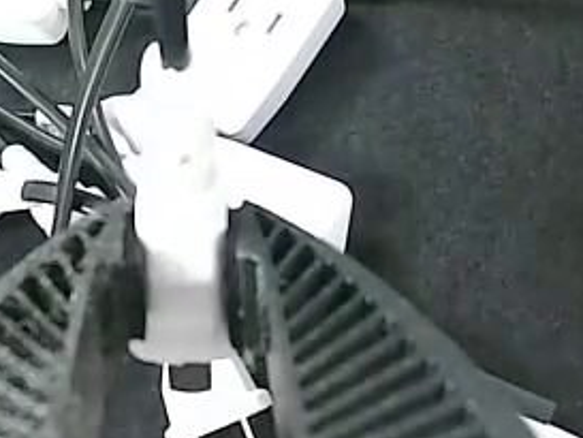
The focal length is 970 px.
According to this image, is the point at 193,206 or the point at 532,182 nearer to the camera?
the point at 193,206

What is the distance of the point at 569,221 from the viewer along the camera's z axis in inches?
8.95

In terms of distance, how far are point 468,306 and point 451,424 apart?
13.1 cm

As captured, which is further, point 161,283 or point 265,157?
point 265,157

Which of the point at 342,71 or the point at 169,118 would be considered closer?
the point at 169,118

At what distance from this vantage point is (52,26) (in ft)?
0.857

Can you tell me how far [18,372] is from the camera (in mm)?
103

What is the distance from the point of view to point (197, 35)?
0.239m

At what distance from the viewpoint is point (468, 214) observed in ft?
0.762

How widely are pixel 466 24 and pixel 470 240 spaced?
0.187 ft

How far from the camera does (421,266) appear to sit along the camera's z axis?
0.759 ft

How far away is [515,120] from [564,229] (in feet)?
0.095

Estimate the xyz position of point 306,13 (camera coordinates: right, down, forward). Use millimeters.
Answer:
(4, -50, 233)

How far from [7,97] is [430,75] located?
4.68 inches

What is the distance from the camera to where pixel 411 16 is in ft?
0.824

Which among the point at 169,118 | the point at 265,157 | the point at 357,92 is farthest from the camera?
the point at 357,92

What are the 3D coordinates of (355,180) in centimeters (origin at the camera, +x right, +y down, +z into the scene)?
(1.6, -1.0, 24.1)

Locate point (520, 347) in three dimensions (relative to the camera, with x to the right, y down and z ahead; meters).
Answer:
(0.050, 0.028, 0.222)

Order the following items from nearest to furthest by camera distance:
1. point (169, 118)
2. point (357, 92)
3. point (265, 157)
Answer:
point (169, 118), point (265, 157), point (357, 92)

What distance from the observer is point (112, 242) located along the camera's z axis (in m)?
0.127

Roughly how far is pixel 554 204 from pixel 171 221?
123 millimetres

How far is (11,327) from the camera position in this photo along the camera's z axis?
109 millimetres

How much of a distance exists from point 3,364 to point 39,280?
0.052 feet
